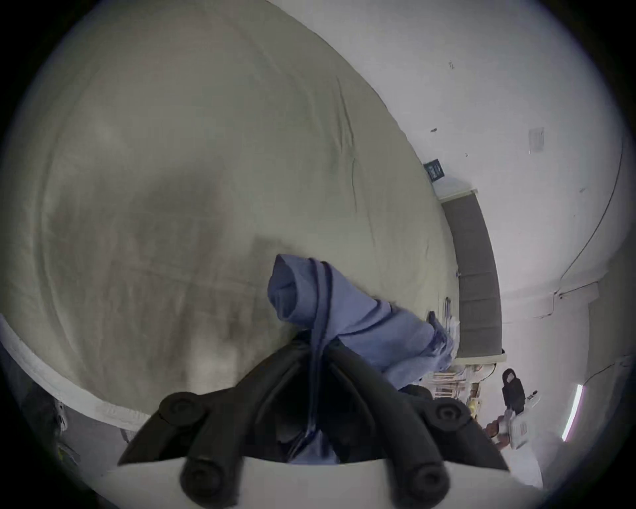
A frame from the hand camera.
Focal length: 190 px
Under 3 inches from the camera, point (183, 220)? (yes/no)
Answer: no
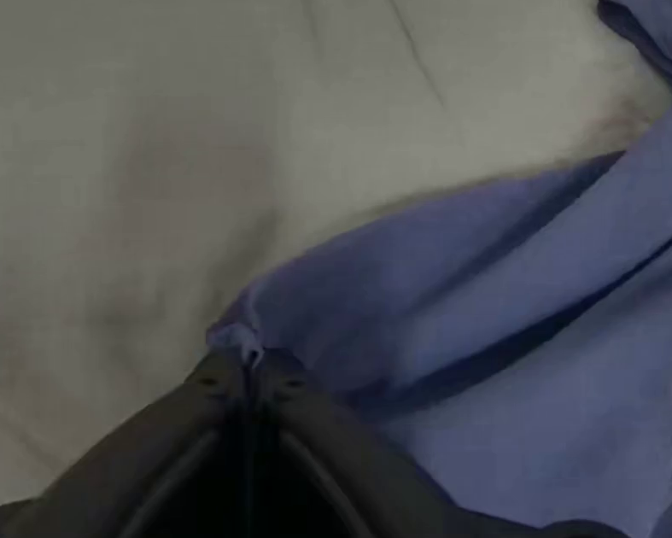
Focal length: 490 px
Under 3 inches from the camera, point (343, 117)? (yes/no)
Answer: no
